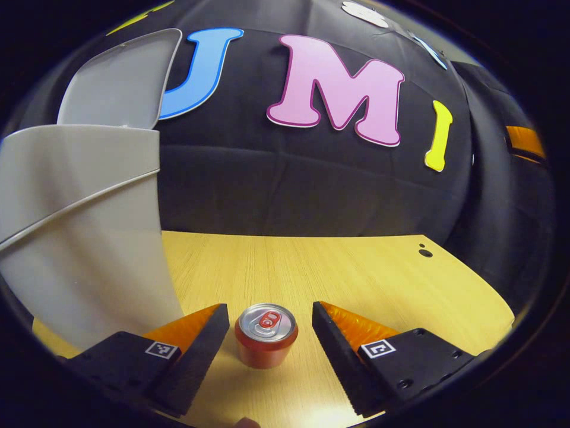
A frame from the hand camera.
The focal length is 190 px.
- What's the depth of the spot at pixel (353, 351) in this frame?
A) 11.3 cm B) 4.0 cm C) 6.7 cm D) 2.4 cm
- C
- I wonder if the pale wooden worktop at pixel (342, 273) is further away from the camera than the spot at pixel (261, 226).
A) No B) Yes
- A
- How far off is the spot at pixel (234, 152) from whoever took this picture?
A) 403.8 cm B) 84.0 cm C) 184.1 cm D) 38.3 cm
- D
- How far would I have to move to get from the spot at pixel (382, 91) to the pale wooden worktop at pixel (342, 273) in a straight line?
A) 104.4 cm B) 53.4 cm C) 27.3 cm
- B
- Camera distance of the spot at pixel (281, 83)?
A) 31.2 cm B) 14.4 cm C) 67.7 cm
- A
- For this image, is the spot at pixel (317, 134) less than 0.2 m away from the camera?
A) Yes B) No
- B
